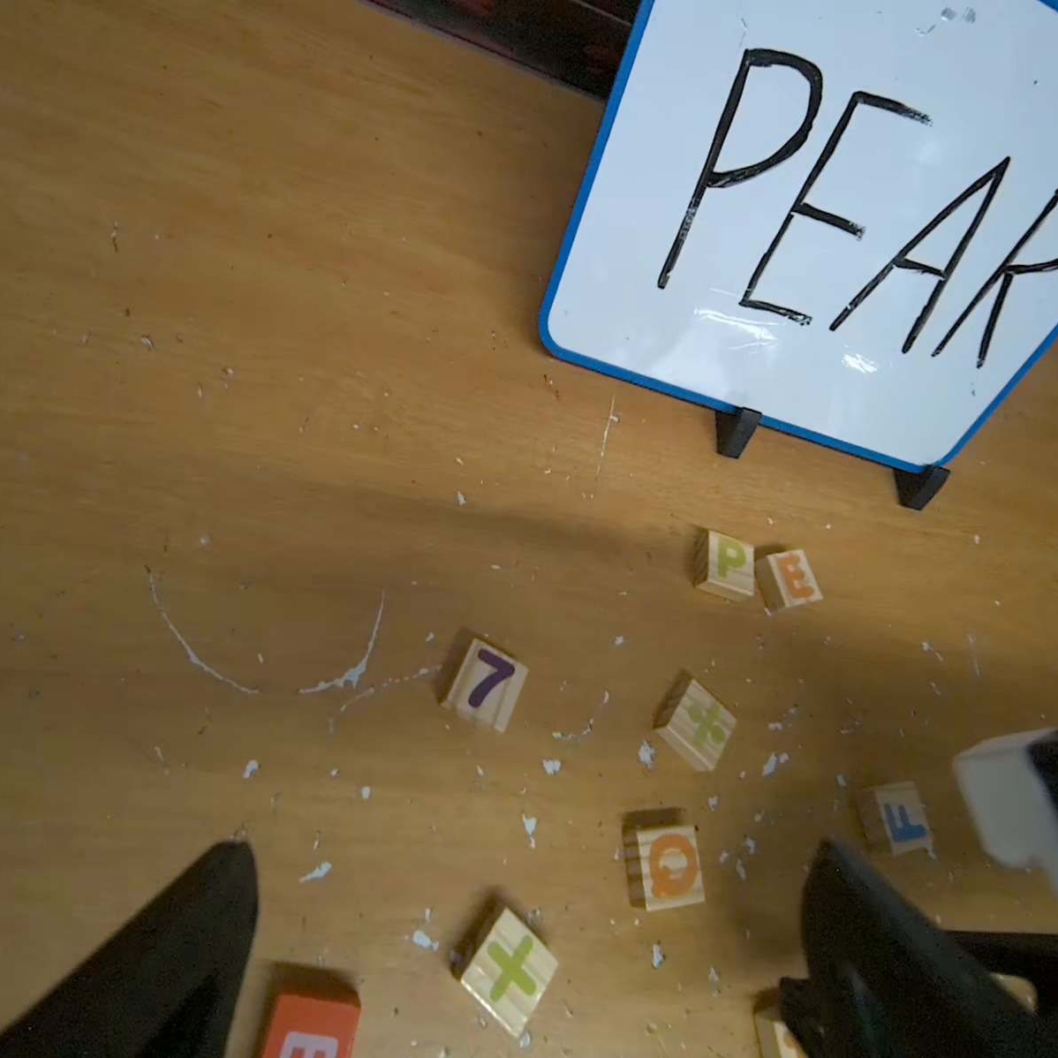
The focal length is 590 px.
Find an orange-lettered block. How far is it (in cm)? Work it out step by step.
Pixel: (310, 1024)
Edges: (269, 1025), (355, 1031)
Size in the image = √((355 - 269)² + (1031 - 1025)²) = 86 px
True size ≈ 2.9 cm
Depth = focal length · true size / size in the image = 590 · 2.9 / 86 = 19.9 cm
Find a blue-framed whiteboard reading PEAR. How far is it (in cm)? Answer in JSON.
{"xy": [875, 182], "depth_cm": 30.5}
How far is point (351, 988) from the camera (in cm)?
22.2
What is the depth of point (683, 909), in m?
0.273
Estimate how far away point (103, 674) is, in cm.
23.2
